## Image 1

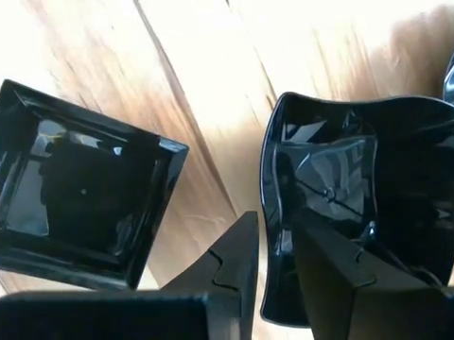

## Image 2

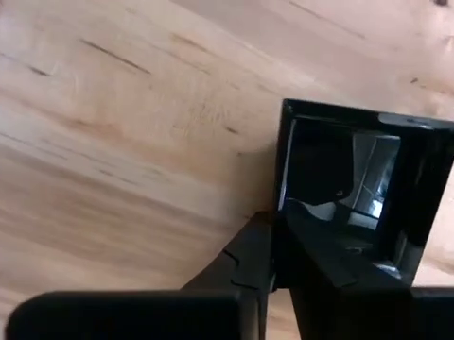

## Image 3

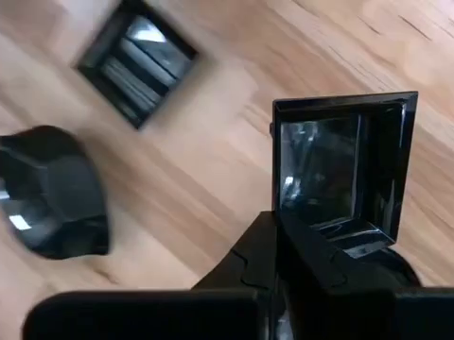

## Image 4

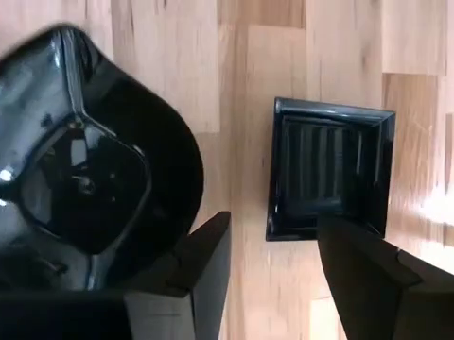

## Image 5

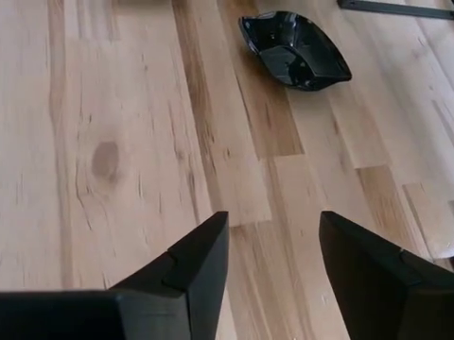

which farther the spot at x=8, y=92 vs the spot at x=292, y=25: the spot at x=292, y=25
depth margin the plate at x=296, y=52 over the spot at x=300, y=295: 67 mm
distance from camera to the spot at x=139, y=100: 239 mm
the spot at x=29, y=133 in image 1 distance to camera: 112 mm
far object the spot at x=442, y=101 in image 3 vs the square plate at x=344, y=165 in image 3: the spot at x=442, y=101 in image 3
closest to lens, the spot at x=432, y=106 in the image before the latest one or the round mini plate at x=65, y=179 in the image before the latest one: the round mini plate at x=65, y=179 in the image before the latest one
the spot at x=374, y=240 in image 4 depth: 77 mm
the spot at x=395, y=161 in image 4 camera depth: 157 mm
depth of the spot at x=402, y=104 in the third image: 98 mm
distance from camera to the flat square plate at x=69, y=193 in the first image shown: 118 mm
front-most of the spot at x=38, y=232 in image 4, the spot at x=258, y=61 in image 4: the spot at x=38, y=232 in image 4
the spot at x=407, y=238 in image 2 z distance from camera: 99 mm
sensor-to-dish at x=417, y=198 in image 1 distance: 112 mm
